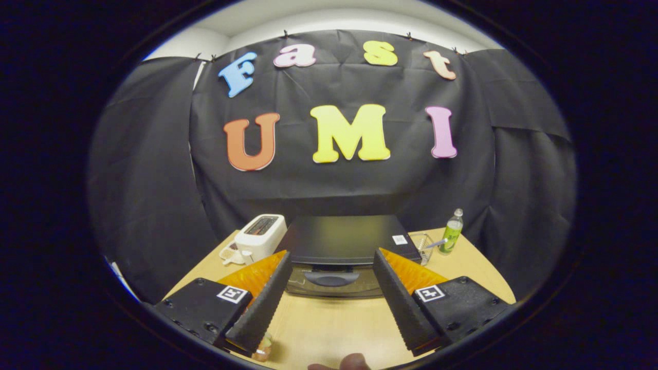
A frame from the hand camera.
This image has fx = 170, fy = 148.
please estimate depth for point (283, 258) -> About 12.4 cm from the camera.
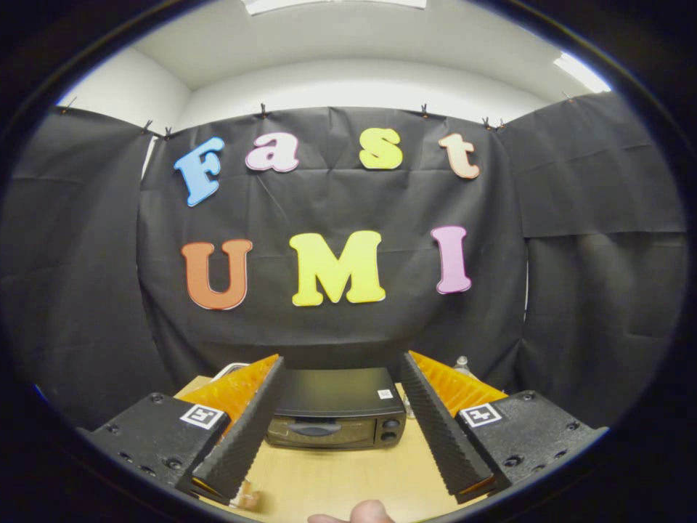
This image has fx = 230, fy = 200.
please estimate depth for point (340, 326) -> About 83.7 cm from the camera.
